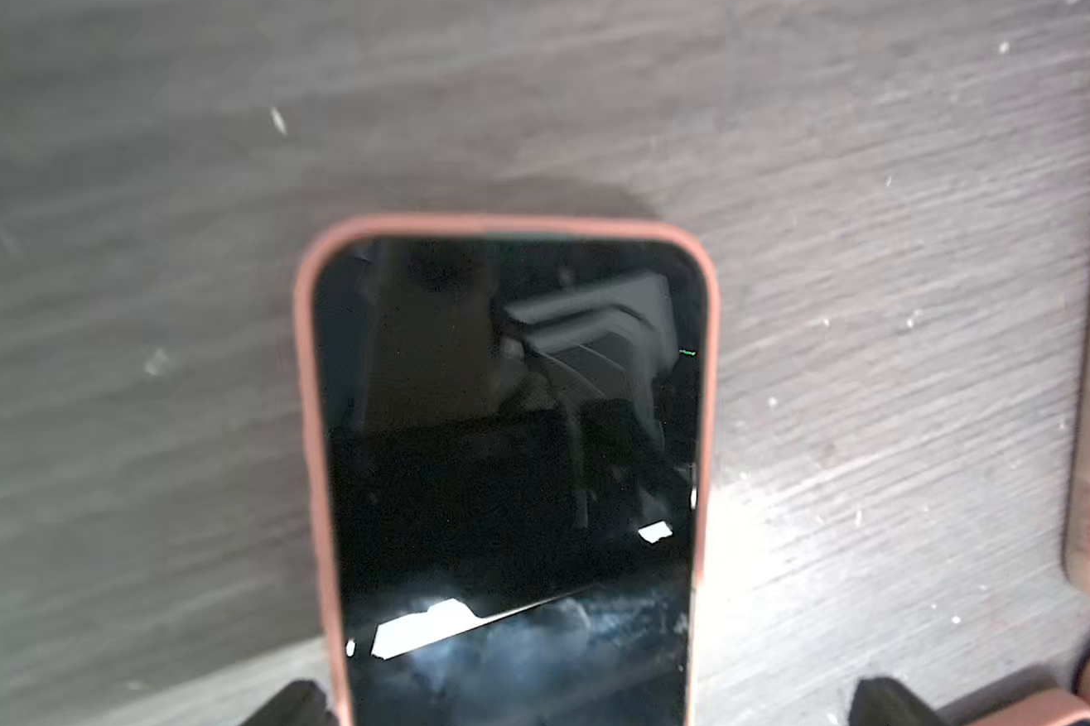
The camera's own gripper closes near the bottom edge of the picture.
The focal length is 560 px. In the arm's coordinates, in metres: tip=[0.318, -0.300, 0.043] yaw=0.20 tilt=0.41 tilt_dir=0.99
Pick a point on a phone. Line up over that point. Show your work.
Phone: at (512, 525)
Going straight down, the gripper lands at: (553, 649)
Error right in the picture ≈ -0.008 m
Error up in the picture ≈ 0.026 m
Picture right, in the arm's axes = (cos(yaw), sin(yaw)) = (cos(0.20), sin(0.20)) = (0.980, 0.199)
Picture up, in the arm's axes = (-sin(yaw), cos(yaw)) = (-0.199, 0.980)
Move = error right × picture right + error up × picture up = -0.008 × (0.980, 0.199) + 0.026 × (-0.199, 0.980) = (-0.013, 0.024) m
Goal = tip + move = (0.318, -0.300) + (-0.013, 0.024) = (0.305, -0.276) m
Distance to move = √((-0.013)² + 0.024²) = 0.027 m
Lined up to begin with (within 0.02 m)? 0.027 ≥ 0.02, so no
